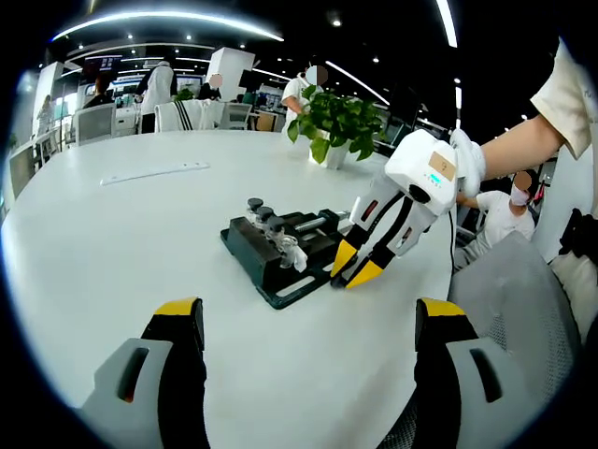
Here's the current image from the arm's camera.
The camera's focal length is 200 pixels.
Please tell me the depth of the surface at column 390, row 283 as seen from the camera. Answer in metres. 0.248 metres
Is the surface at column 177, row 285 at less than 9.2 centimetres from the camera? No
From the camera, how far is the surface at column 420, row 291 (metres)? 0.245 metres
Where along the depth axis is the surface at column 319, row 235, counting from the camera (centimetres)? 26.7 centimetres
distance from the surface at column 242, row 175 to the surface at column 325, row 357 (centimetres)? 42.0 centimetres
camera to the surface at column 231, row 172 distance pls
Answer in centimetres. 45.4 centimetres
